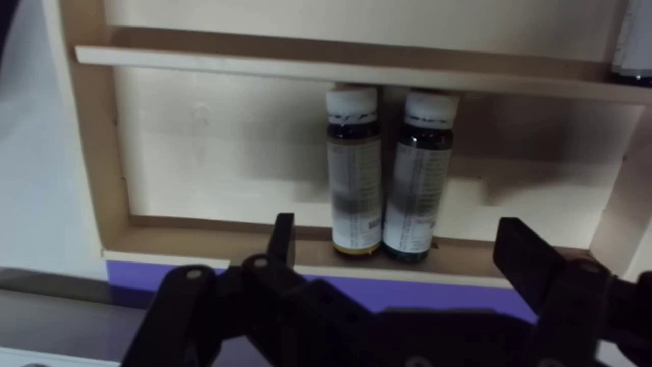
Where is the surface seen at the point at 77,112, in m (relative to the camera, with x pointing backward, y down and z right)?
(-0.153, -0.030, -0.103)

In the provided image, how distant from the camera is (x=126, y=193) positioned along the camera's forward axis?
0.621 feet

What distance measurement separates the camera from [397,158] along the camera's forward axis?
0.169 m

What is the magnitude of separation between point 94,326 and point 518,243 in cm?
21.4

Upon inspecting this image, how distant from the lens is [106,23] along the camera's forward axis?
0.157 m

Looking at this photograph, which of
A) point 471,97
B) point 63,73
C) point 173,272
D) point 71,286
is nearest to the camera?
point 173,272

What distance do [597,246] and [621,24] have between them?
10.7cm

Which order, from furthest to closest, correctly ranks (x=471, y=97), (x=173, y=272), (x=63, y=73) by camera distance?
(x=471, y=97) > (x=63, y=73) > (x=173, y=272)

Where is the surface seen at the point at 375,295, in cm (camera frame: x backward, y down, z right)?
(-21.4, 6.3, 2.7)

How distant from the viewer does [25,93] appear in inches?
6.69

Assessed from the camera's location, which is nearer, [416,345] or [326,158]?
[416,345]

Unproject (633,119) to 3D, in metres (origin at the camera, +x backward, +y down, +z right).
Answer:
(-0.173, -0.030, 0.141)

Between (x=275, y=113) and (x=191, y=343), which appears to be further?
(x=275, y=113)

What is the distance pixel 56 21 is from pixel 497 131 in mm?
187

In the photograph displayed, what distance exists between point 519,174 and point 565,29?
0.066 m

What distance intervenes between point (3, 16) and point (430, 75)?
0.179m

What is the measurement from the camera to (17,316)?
0.651 feet

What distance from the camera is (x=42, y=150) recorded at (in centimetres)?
18.1

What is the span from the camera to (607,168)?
7.16 inches

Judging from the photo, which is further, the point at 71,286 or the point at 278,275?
the point at 71,286

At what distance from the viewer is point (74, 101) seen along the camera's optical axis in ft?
0.495

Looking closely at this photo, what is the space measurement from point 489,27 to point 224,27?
0.111m

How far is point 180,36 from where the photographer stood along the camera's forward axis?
159 mm
